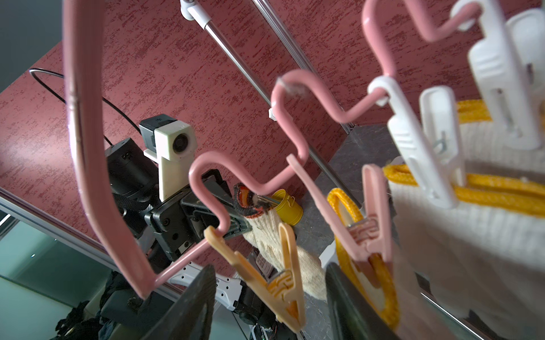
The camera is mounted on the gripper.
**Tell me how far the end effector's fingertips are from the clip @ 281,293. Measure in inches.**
The clip @ 281,293 lies roughly 0.5in from the fingertips.

